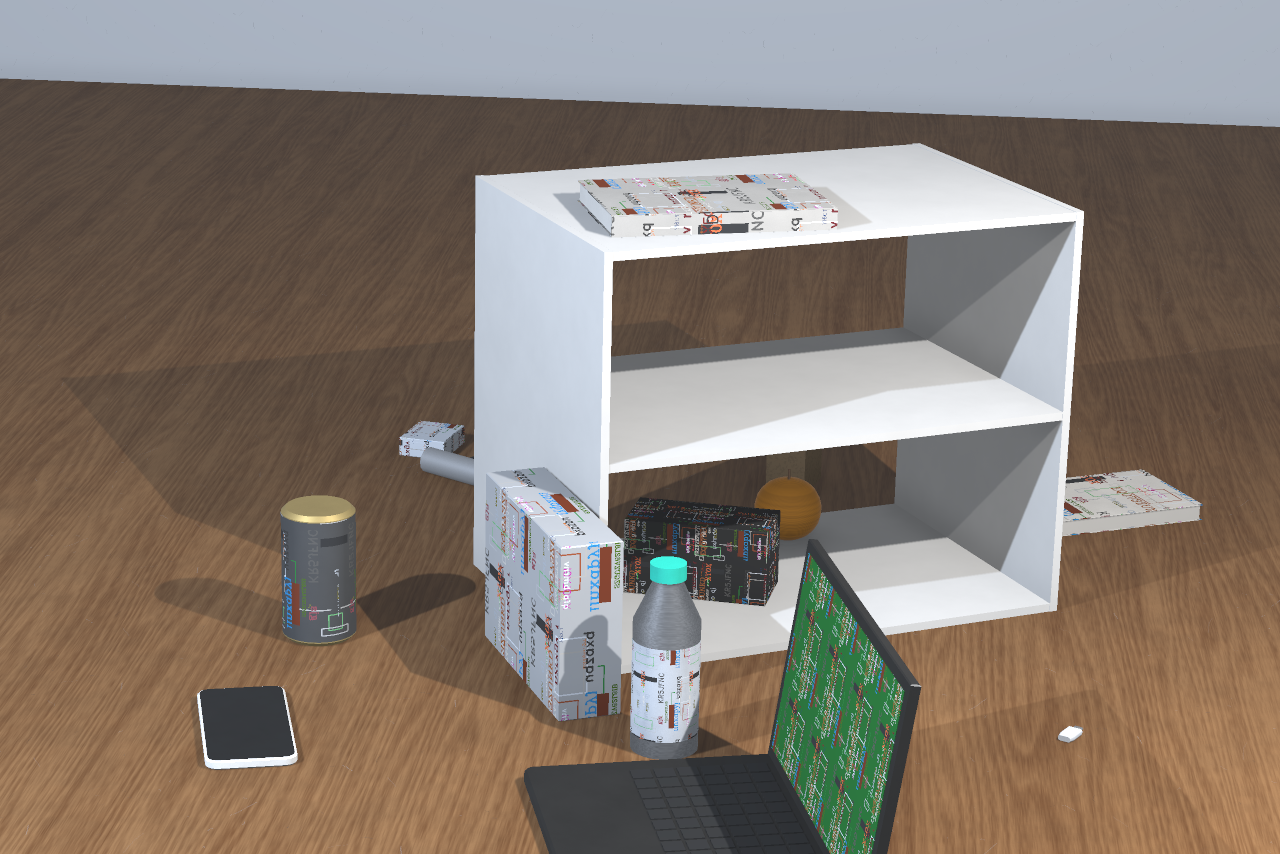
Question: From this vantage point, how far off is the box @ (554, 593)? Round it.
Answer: about 2.5 metres

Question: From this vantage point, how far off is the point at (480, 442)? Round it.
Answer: about 2.8 metres

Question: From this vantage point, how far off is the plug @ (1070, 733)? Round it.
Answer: about 2.5 metres

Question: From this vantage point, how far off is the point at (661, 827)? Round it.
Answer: about 2.3 metres

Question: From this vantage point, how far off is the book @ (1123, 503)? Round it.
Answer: about 3.0 metres

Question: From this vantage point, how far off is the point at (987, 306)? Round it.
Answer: about 2.8 metres

